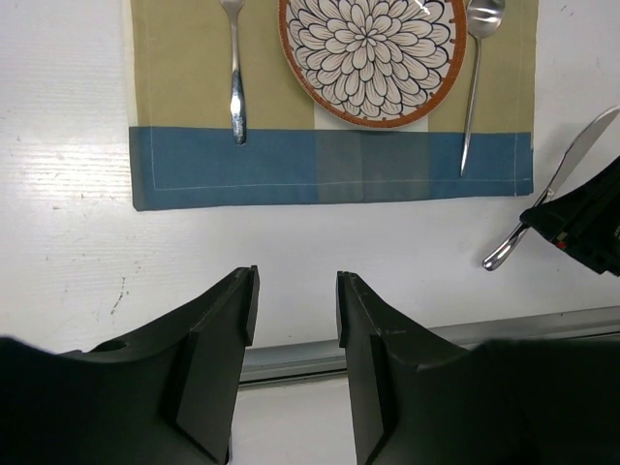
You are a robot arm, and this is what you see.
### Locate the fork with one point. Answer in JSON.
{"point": [236, 88]}

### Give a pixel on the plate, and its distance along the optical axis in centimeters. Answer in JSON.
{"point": [373, 58], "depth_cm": 41}

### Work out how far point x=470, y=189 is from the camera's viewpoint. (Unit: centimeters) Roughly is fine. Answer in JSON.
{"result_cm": 46}

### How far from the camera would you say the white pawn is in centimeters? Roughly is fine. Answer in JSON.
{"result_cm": null}

